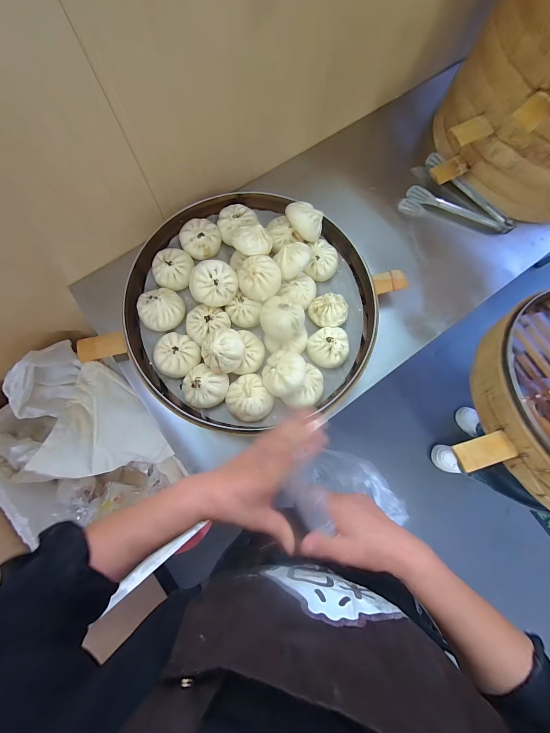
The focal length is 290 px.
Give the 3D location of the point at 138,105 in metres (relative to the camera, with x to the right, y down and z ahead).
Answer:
(-0.215, -0.413, 0.461)

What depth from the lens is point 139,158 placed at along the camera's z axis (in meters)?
0.531

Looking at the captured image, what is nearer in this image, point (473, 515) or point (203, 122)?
point (203, 122)

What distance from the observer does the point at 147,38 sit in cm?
41.4

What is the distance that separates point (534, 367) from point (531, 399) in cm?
7.4

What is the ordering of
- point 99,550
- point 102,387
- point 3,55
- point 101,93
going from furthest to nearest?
1. point 102,387
2. point 101,93
3. point 3,55
4. point 99,550

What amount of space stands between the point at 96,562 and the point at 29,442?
64.7 cm

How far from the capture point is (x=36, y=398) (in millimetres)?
753

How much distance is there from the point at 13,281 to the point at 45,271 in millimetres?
61

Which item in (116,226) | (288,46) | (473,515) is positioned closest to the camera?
(288,46)

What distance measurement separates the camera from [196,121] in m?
0.532

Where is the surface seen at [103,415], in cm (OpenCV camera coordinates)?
(-47.8, 13.6, 81.3)

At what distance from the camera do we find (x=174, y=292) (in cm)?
59.3

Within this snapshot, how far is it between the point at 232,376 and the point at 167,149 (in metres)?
0.443

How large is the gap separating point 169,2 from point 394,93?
2.165 ft

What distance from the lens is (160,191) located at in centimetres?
62.2

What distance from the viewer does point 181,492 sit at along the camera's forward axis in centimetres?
32.3

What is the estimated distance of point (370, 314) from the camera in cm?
62.3

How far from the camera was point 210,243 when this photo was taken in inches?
24.18

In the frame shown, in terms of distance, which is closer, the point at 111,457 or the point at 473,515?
the point at 111,457

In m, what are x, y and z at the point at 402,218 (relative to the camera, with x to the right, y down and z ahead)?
(0.337, -0.390, 0.770)

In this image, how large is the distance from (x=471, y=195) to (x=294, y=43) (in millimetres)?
562

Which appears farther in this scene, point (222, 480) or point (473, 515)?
point (473, 515)
